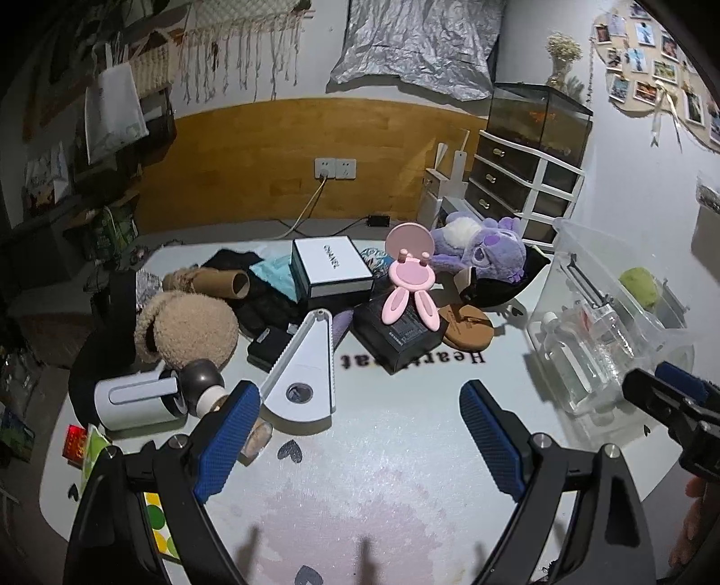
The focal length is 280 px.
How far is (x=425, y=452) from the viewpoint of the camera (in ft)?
0.933

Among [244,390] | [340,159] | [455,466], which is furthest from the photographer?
[340,159]

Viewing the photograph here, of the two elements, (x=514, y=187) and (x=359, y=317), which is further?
(x=514, y=187)

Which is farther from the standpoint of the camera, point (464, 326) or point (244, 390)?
point (464, 326)

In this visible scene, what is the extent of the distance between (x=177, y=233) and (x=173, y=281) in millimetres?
905

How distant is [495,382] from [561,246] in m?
0.227

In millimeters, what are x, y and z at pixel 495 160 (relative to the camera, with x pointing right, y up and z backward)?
(424, 455, -685)

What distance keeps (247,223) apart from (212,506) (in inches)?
44.54

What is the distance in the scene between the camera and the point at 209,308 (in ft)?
1.087

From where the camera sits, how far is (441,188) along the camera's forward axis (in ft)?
3.027

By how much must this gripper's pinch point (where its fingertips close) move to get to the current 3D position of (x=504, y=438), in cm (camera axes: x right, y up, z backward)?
(4.6, -0.6, 6.0)

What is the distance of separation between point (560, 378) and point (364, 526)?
354 mm

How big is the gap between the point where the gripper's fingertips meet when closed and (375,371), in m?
0.246

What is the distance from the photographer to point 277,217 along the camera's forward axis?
1.145m

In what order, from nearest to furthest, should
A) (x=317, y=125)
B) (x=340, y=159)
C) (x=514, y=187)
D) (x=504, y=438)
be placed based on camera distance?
(x=504, y=438) → (x=514, y=187) → (x=317, y=125) → (x=340, y=159)

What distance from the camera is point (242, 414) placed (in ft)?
0.301

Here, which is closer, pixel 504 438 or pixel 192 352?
pixel 504 438

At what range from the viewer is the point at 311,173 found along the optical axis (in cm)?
103.9

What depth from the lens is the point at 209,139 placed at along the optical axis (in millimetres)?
871

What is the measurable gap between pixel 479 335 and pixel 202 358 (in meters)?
0.401

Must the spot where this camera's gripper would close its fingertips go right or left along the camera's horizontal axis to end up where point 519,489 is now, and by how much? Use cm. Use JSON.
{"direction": "right", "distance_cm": 4.4}

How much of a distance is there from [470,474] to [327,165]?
1121 millimetres

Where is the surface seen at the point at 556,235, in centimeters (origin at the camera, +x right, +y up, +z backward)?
(63.0, 23.2, -68.8)

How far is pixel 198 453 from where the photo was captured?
63mm

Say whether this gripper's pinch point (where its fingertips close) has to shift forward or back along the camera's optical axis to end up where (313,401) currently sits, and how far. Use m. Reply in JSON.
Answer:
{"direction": "forward", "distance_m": 0.165}

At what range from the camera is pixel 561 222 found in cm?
32.1

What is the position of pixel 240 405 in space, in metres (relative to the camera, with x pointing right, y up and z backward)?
(-0.044, -0.036, -0.091)
